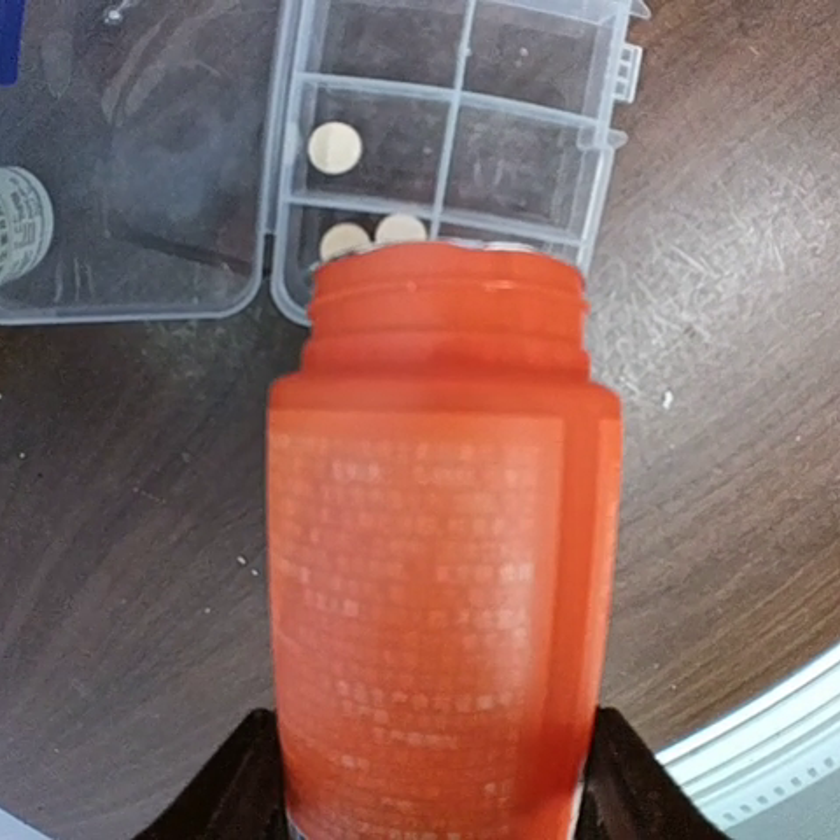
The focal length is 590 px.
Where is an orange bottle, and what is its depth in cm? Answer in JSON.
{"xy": [447, 441], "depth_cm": 6.3}
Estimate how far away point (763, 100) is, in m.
0.109
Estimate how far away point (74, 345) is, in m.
0.141
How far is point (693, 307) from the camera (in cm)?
13.5
